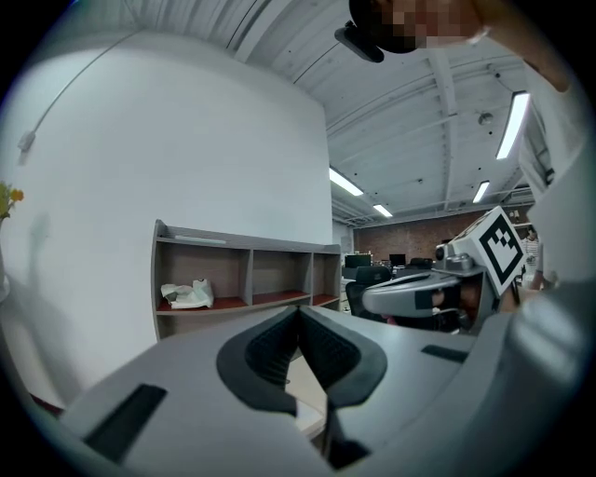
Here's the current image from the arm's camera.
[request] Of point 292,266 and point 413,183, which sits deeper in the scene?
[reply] My answer is point 413,183.
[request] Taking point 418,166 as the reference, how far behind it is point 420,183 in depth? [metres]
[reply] Roughly 0.50 m farther from the camera.
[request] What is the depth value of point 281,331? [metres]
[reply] 0.08 m.
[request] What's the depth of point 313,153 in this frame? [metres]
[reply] Close to 1.00 m.
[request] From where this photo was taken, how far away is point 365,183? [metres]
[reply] I'd say 2.91 m.
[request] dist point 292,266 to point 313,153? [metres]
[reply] Close to 0.87 m.
